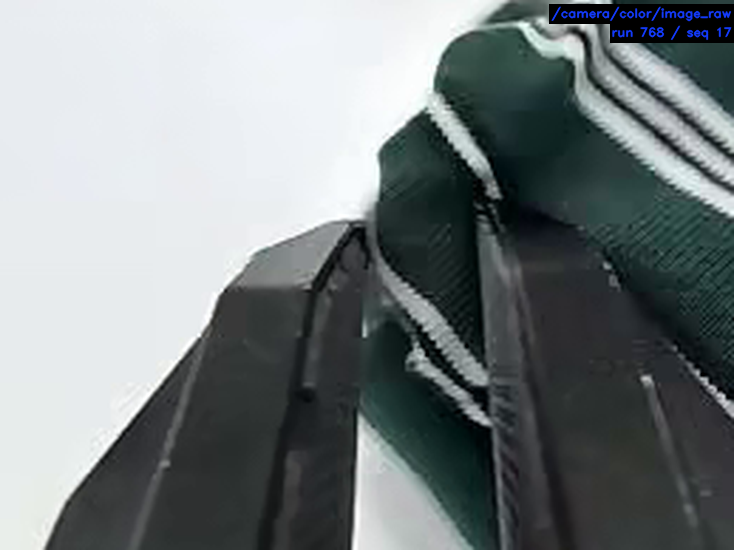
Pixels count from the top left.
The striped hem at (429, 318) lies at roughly 0.095 metres from the camera.
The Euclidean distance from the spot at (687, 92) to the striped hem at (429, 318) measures 0.039 metres.
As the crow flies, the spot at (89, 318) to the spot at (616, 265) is 0.089 metres.
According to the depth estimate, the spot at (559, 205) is 0.092 metres from the camera.
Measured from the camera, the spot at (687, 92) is 0.096 metres away.
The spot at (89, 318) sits 0.143 metres from the camera.
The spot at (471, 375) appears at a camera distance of 0.094 metres.
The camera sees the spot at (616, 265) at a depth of 0.094 metres.
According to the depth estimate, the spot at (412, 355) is 0.098 metres from the camera.
